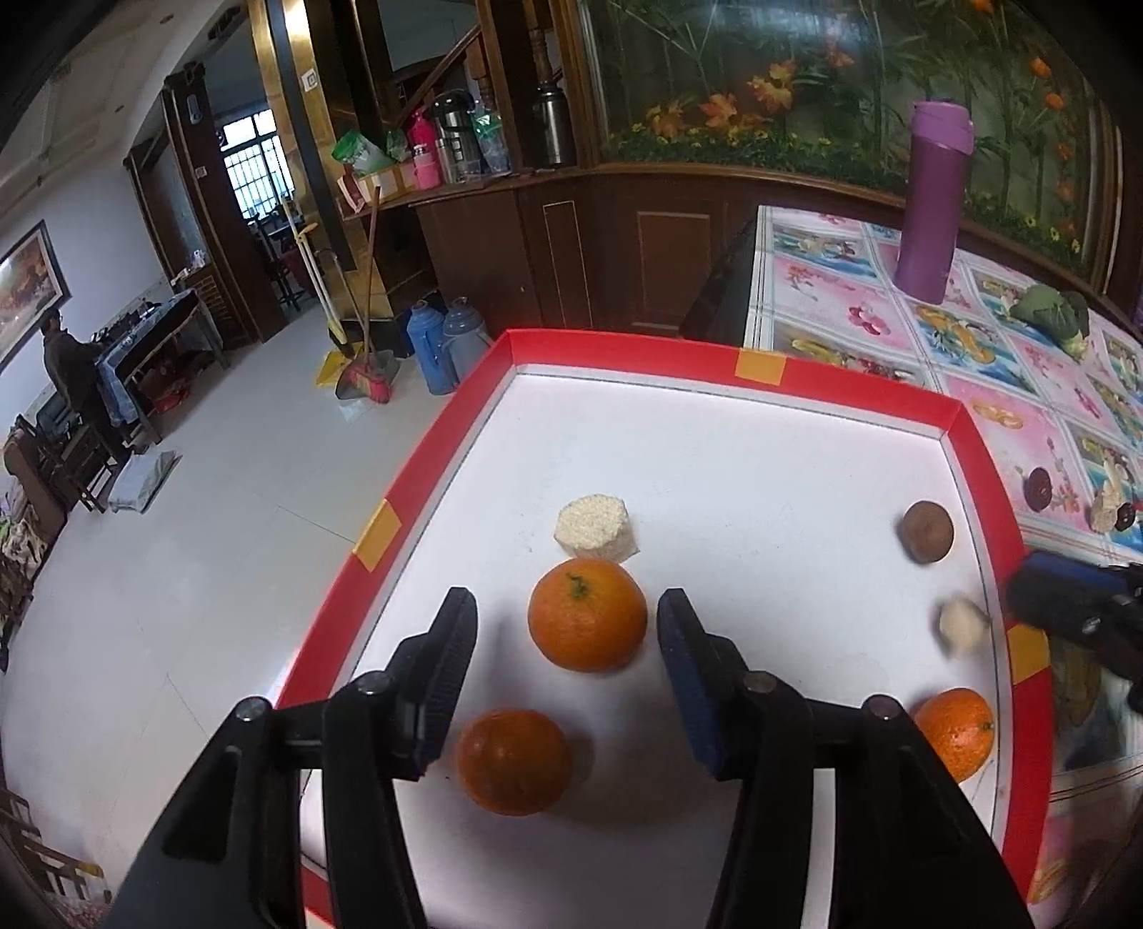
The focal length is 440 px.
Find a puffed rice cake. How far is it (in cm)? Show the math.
Location: (592, 527)
Opposite edges: (556, 521), (633, 532)
Size in the image = √((633 - 556)² + (532 - 521)²) = 78 px
Real size ≈ 2.7 cm
Depth = focal length × real size / size in the image = 440 × 2.7 / 78 = 15.2 cm
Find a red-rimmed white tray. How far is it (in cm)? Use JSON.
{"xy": [458, 458], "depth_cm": 19.7}
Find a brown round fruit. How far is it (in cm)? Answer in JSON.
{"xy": [925, 532], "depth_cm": 13.1}
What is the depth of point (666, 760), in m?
0.110
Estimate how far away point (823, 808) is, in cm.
9.0
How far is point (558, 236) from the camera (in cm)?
125.9
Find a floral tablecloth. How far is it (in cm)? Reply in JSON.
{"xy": [858, 315], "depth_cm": 29.3}
